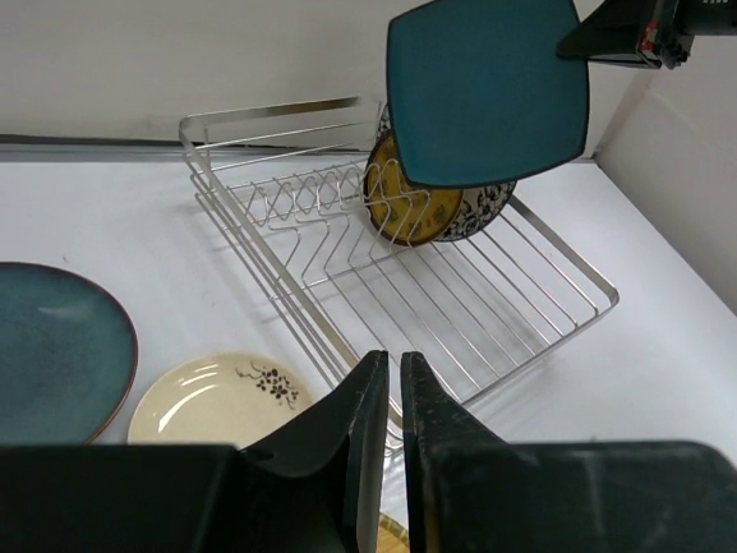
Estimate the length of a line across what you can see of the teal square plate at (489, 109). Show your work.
Actual size ≈ 18.5 cm
Edge pixels: (388, 102), (586, 70)
Size in pixels = √((586 − 388)² + (102 − 70)²) = 201 px
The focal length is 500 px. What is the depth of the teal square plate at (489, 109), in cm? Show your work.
Distance = focal length × actual size / size in pixels = 500 × 18.5 / 201 = 46.0 cm
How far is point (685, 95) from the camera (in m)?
0.846
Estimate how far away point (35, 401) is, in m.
0.382
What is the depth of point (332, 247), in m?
0.600
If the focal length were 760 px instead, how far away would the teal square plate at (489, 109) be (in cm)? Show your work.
Distance = focal length × actual size / size in pixels = 760 × 18.5 / 201 = 70.0 cm
